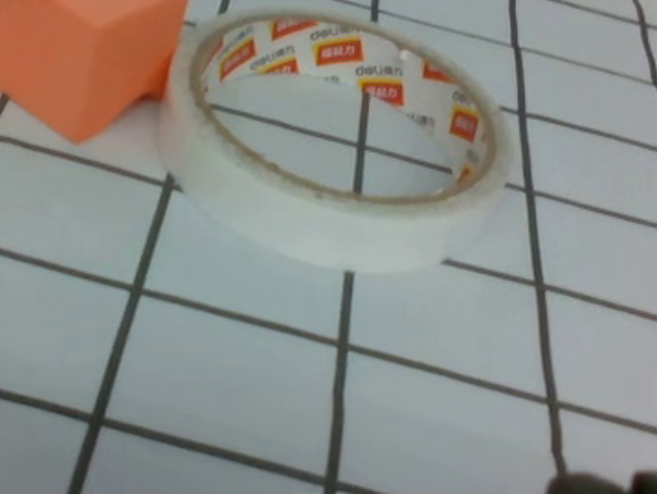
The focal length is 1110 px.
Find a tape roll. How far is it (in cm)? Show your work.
Location: (303, 219)
Edges: (164, 104), (505, 178)
Size in pixels = √((505 − 164)² + (178 − 104)²) = 349 px
True size ≈ 8.8 cm
Depth = focal length × true size ÷ size in pixels = 1110 × 8.8 ÷ 349 = 28.0 cm
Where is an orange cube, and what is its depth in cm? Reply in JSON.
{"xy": [87, 17], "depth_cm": 26.1}
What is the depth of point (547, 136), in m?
0.331
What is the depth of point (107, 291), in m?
0.246
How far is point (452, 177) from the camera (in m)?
0.304
